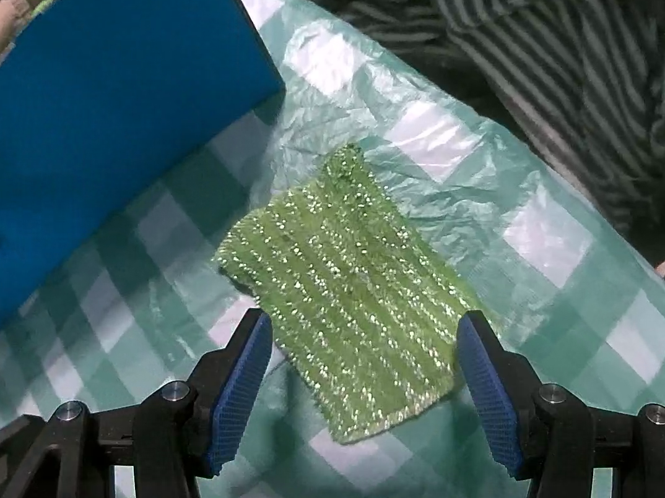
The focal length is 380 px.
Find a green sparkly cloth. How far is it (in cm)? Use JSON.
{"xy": [350, 284], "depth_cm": 14.3}
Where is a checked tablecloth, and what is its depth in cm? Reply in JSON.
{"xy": [595, 380], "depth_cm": 13.4}
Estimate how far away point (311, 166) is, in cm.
17.0
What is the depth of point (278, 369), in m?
0.151
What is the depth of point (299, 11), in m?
0.194
